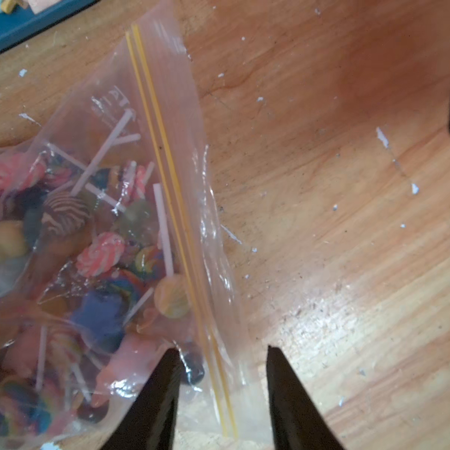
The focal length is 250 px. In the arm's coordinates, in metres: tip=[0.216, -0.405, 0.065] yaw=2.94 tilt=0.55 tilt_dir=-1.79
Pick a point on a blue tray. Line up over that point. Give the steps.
Blue tray: pixel (3, 30)
Where the gripper would land: (219, 319)
Offset right in the image ≈ -0.125 m
Offset up in the image ≈ 0.156 m
Image right, in the arm's axes = (cos(yaw), sin(yaw)) = (cos(2.94), sin(2.94)) = (-0.980, 0.200)
Image up, in the arm's axes = (-sin(yaw), cos(yaw)) = (-0.200, -0.980)
Move = offset right × image right + offset up × image up = -0.125 × (-0.980, 0.200) + 0.156 × (-0.200, -0.980) = (0.091, -0.178) m
New position = tip + move = (0.216, -0.405) + (0.091, -0.178) = (0.307, -0.583) m
Distance to move = √(0.091² + (-0.178)²) = 0.200 m
Already lined up (within 0.02 m)? 0.200 ≥ 0.02, so no
